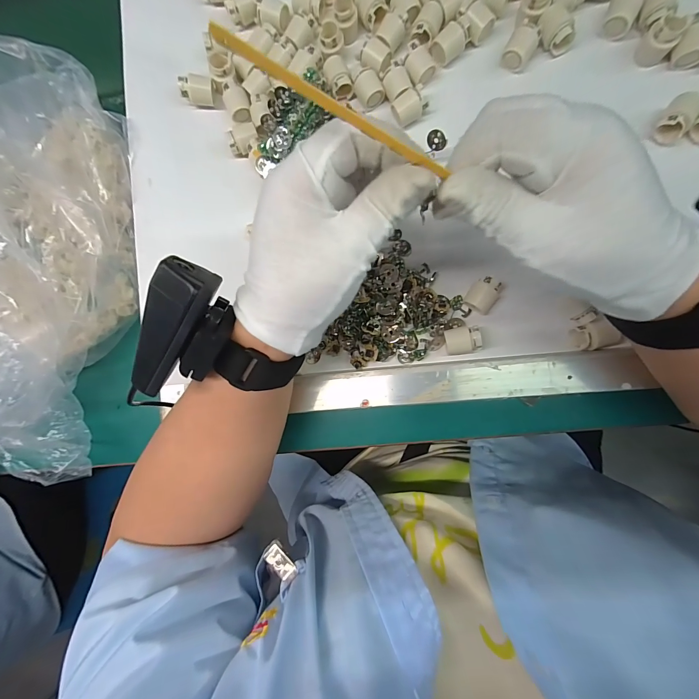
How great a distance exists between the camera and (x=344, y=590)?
191mm

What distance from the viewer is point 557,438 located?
39.5cm

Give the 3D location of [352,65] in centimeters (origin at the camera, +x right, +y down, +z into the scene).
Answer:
(0.2, -24.0, 27.8)

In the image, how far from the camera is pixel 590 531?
0.646ft

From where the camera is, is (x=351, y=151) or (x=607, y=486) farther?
(x=607, y=486)

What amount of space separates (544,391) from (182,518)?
10.67 inches

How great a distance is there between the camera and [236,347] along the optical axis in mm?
176

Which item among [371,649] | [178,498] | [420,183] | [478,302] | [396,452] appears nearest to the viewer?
[420,183]

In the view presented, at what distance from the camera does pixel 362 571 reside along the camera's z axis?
0.195 meters

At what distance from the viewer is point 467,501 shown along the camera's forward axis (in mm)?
236

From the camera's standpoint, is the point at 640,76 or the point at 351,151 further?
the point at 640,76

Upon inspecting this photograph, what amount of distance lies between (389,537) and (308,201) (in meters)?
0.202

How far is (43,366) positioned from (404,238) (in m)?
0.299

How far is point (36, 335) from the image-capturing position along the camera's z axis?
246 millimetres

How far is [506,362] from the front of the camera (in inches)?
9.67

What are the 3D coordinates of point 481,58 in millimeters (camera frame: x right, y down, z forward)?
(109, -240, 270)

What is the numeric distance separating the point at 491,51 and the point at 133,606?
47.2cm

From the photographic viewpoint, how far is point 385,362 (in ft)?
0.902

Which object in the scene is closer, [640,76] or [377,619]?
[377,619]

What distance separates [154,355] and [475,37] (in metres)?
0.337

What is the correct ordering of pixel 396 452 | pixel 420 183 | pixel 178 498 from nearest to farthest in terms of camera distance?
1. pixel 420 183
2. pixel 178 498
3. pixel 396 452

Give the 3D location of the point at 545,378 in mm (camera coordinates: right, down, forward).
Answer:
(144, 22, 241)

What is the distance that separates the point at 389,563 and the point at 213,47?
0.423 metres
